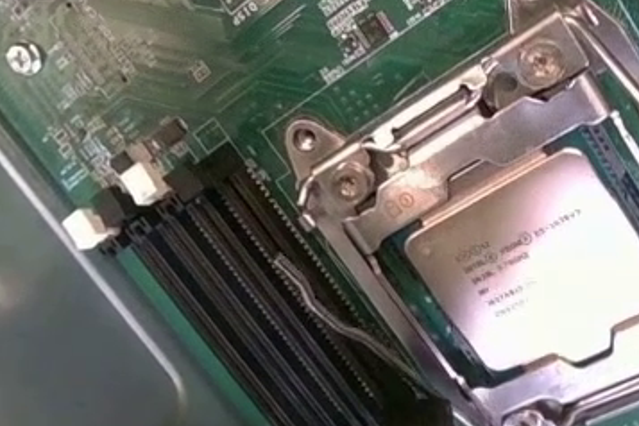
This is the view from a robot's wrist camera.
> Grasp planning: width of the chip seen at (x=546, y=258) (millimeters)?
~42 mm
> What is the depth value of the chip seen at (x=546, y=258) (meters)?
~0.143 m
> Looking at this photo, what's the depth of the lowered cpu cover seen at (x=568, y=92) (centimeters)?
~13.0 cm
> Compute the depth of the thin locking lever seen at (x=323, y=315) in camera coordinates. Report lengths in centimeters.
~16.8 cm
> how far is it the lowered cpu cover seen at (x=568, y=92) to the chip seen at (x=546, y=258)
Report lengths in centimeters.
~3.4 cm
